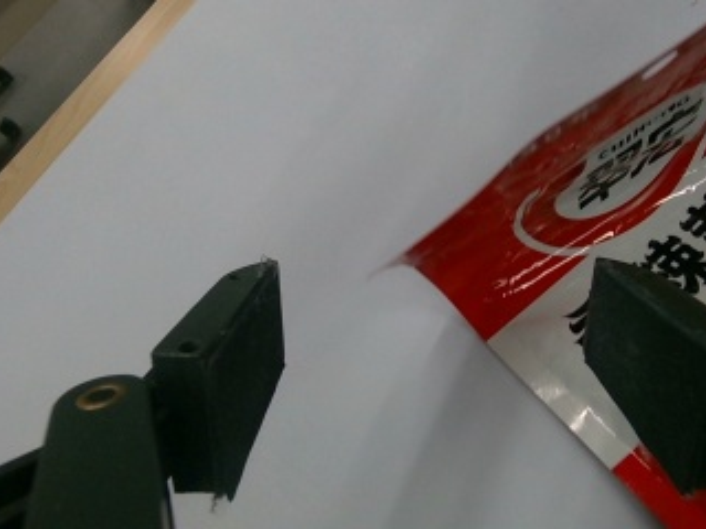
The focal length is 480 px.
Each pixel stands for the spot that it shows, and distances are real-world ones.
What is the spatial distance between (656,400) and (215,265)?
0.206 meters

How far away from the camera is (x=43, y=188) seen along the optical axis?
12.79 inches

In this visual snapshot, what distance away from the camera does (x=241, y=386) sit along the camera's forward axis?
81mm

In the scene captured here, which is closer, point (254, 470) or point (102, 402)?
point (102, 402)

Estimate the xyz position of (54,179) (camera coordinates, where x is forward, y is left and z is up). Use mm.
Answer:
(326, 195, 56)

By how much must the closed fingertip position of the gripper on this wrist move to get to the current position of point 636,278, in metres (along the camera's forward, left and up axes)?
(-0.025, -0.037, 0.005)

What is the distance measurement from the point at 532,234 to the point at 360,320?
0.078m

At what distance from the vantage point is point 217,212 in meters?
0.260

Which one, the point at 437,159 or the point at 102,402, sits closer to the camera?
the point at 102,402

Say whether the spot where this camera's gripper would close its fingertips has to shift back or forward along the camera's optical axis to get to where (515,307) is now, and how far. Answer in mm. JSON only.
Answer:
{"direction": "forward", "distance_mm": 65}

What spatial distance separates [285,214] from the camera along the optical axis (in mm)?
242

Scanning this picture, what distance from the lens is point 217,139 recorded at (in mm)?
287

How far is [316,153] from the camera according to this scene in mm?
254

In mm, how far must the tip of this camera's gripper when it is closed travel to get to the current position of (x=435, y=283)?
85

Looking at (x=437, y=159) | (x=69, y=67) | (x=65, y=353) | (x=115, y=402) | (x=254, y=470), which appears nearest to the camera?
(x=115, y=402)

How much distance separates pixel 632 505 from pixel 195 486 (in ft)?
0.438

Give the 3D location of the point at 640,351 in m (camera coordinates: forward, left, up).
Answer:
(0.082, -0.052, -0.016)

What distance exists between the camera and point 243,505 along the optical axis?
184mm

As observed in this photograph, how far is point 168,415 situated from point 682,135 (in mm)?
205

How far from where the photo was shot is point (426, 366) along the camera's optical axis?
182mm

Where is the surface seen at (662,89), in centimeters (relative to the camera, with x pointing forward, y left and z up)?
(19.4, -13.2, 7.5)

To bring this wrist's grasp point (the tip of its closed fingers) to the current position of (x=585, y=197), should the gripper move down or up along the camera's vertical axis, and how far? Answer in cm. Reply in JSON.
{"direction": "up", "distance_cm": 3.4}

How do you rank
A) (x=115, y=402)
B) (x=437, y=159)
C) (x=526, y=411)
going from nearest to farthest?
(x=115, y=402) < (x=526, y=411) < (x=437, y=159)

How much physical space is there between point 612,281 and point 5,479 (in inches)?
4.06

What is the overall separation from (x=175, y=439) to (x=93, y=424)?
0.013 meters

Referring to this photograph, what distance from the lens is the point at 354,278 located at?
0.694 feet

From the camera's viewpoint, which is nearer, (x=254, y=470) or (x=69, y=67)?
(x=254, y=470)
